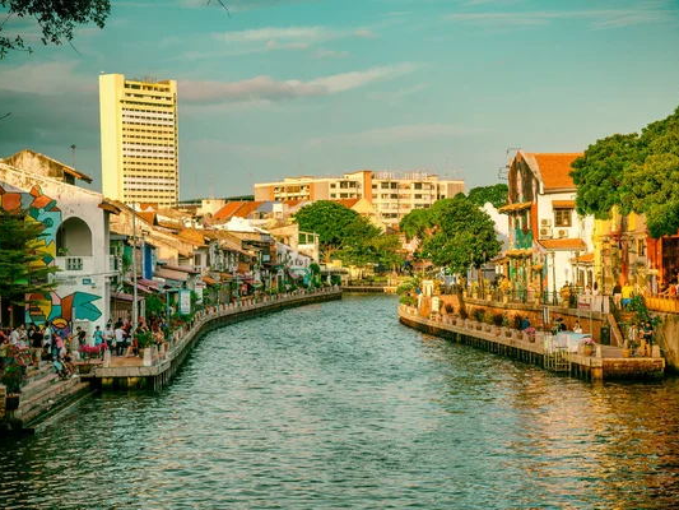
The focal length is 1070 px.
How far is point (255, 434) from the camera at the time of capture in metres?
38.0

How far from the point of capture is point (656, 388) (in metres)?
45.3

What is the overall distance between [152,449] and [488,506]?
1225 centimetres

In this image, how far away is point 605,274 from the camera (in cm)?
7035

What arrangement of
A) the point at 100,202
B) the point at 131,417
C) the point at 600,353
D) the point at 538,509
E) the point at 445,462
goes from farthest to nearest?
1. the point at 100,202
2. the point at 600,353
3. the point at 131,417
4. the point at 445,462
5. the point at 538,509

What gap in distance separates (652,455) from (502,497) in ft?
22.8

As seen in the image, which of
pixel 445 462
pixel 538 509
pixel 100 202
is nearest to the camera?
pixel 538 509

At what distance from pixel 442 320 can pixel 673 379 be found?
3259 centimetres

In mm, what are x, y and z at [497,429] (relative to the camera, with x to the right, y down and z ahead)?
(5697, 6272, 38444)

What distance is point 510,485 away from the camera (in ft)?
98.2

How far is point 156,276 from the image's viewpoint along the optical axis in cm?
7954

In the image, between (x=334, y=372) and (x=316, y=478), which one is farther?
(x=334, y=372)

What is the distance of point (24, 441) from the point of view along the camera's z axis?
3464cm

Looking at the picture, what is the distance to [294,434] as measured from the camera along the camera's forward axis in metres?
38.0

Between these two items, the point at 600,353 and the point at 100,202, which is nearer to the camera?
the point at 600,353

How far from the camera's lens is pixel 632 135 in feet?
199

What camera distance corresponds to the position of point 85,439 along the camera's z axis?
1414 inches

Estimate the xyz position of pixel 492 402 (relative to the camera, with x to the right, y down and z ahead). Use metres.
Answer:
(6.43, 6.19, 44.81)

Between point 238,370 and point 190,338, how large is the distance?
10525 millimetres

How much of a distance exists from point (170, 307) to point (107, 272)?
20.6m

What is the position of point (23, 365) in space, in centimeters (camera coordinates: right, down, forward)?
(-1089, 380, 3702)

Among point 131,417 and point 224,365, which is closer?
point 131,417

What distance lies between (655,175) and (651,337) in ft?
25.7
